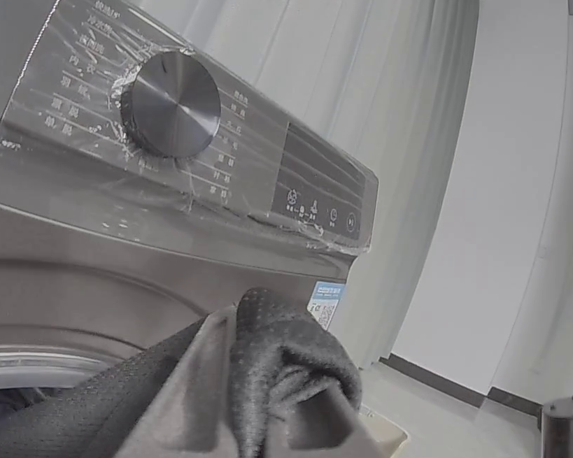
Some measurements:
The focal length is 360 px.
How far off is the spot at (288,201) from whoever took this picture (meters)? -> approx. 0.29 meters
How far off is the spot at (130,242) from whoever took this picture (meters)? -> approx. 0.20 meters
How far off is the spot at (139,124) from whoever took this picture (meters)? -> approx. 0.16 meters
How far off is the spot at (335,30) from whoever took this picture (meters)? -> approx. 1.06 meters
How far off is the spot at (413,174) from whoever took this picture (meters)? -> approx. 1.87 meters
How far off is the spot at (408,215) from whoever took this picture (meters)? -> approx. 1.96 meters
